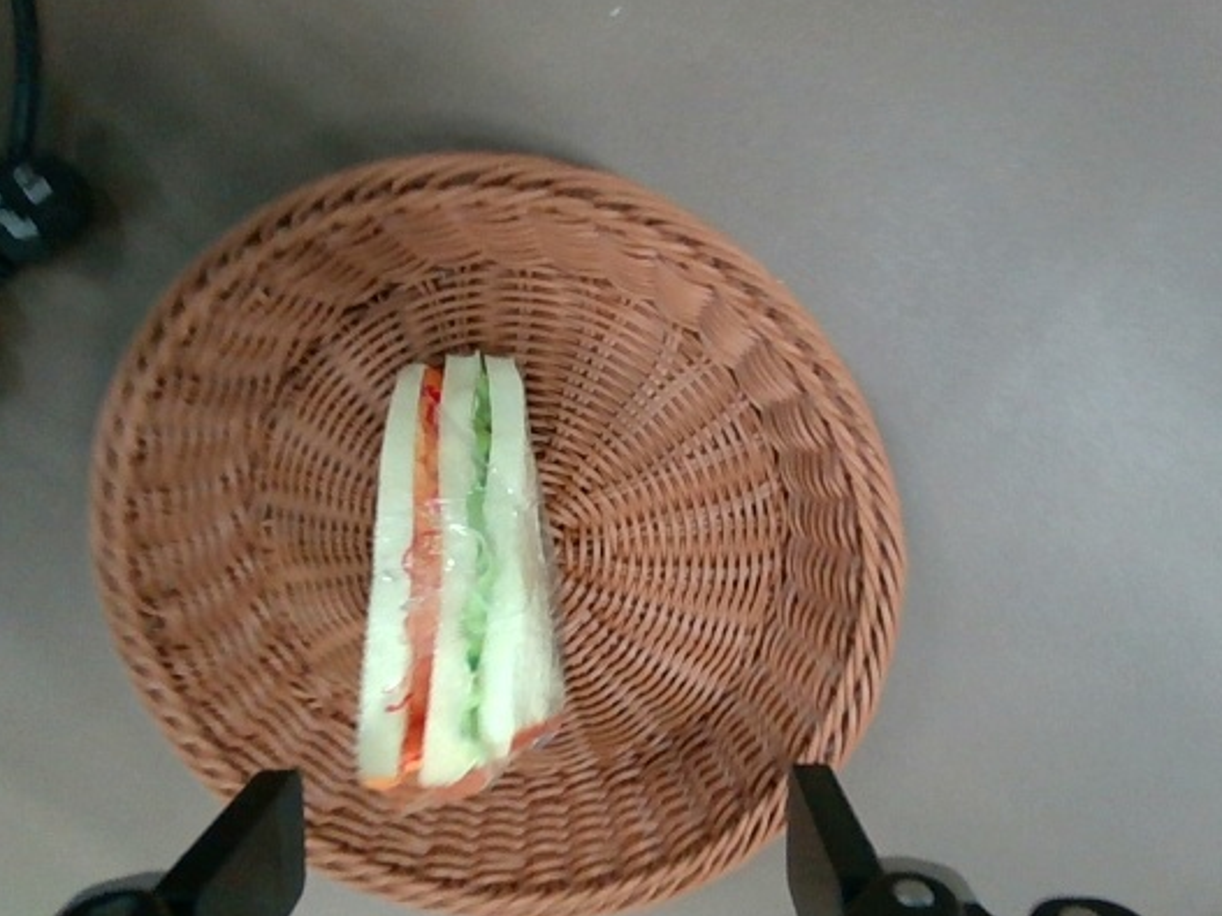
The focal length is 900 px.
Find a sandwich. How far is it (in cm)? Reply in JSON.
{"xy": [462, 671], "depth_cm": 26.6}
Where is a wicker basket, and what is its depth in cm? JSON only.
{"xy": [719, 492], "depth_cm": 34.9}
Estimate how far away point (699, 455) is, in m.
0.346
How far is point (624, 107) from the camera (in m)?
0.334
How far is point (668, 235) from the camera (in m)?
0.291
